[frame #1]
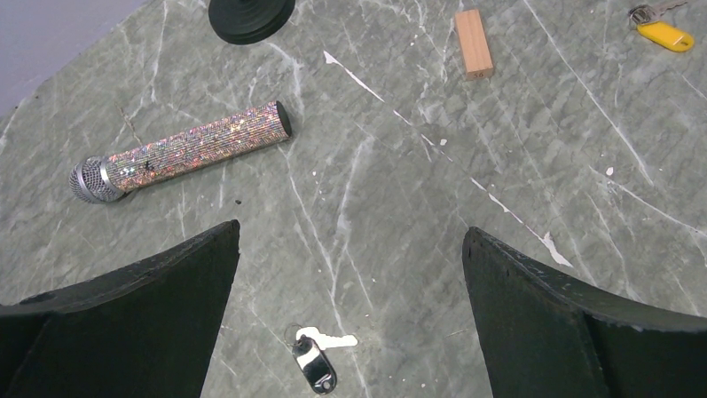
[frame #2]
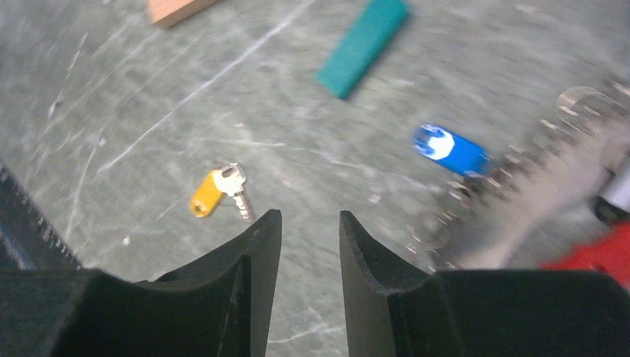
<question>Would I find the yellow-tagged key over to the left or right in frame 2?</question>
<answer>Left</answer>
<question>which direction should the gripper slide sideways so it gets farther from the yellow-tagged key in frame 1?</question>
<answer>Left</answer>
